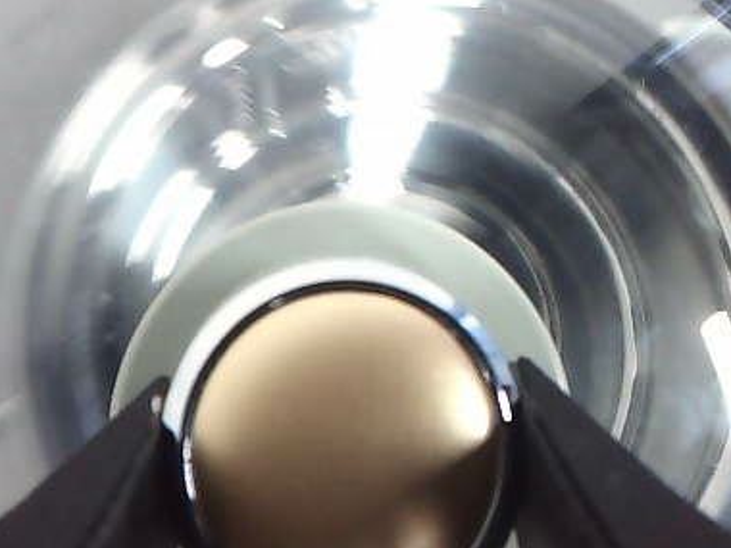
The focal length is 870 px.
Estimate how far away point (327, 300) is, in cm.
11.0
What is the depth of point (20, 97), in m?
0.197
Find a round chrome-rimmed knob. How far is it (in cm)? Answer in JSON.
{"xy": [339, 412], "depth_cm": 10.6}
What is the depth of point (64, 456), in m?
0.218
